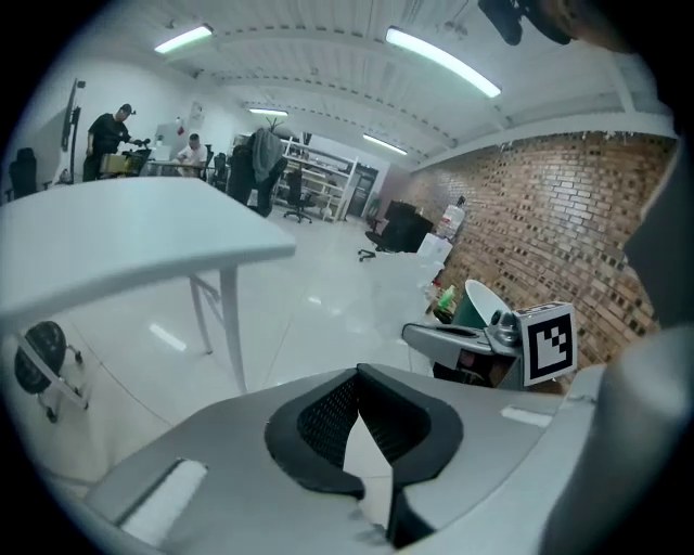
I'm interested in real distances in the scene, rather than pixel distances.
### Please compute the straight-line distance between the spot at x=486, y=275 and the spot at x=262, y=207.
8 feet

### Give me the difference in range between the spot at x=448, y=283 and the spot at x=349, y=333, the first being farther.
2 feet

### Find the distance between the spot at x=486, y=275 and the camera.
4 feet

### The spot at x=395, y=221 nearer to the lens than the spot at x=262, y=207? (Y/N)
N

